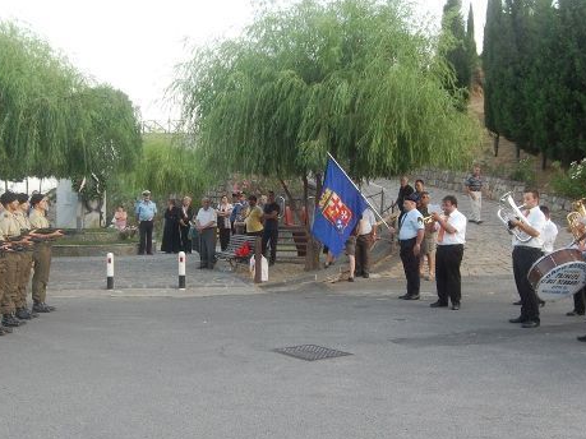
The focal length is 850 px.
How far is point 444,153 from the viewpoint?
63.0 ft

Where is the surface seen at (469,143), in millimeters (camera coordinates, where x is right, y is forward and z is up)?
(4165, 20191, 1794)

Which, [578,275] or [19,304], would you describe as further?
[19,304]

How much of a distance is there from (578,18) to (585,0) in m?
1.00

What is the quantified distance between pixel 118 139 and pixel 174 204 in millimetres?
5076

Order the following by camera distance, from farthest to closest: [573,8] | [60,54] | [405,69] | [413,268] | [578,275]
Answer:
[573,8] → [60,54] → [405,69] → [413,268] → [578,275]

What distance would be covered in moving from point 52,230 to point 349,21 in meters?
8.76

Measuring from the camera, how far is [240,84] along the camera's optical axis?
1872cm

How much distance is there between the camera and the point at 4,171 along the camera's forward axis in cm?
2101

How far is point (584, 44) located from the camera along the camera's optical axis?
3271 centimetres

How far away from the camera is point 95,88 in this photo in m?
22.5

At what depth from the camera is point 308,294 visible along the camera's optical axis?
54.7ft

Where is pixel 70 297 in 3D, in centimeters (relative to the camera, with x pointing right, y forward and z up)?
(-433, 1643, -153)

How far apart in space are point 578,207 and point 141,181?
1487 inches

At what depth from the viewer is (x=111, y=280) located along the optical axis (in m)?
17.7

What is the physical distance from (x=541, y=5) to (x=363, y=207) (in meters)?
24.0

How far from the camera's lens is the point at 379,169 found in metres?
19.3

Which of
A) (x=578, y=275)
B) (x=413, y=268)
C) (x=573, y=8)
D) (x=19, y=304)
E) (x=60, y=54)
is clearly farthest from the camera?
(x=573, y=8)

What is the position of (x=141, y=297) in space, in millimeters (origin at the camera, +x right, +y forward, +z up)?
(-2959, 16447, -1530)

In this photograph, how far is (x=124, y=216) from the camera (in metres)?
31.6

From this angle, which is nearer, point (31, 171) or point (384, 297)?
point (384, 297)

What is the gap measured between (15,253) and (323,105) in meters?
8.21

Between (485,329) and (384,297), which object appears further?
(384,297)
